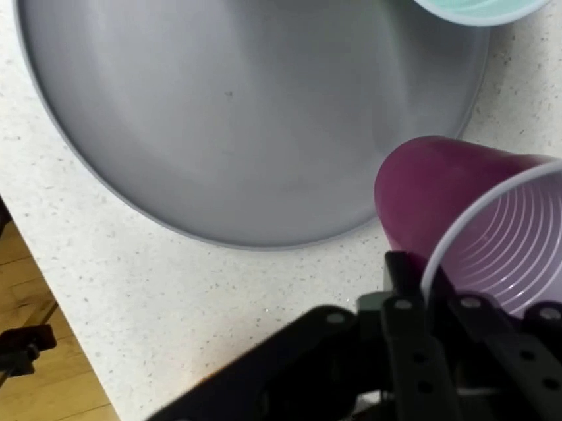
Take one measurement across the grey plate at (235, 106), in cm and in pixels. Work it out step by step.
True span ≈ 25.2 cm
Edge pixels: (56, 124), (465, 124)
Span in pixels = 465 − 56 = 409 px
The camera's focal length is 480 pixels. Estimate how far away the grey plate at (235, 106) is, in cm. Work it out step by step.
Depth = focal length × true span ÷ span in pixels = 480 × 25.2 ÷ 409 = 29.6 cm
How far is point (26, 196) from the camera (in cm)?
29.2
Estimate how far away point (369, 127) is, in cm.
31.2
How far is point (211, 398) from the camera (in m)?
0.091
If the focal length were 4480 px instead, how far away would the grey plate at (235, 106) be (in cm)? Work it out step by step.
Depth = focal length × true span ÷ span in pixels = 4480 × 25.2 ÷ 409 = 276.0 cm
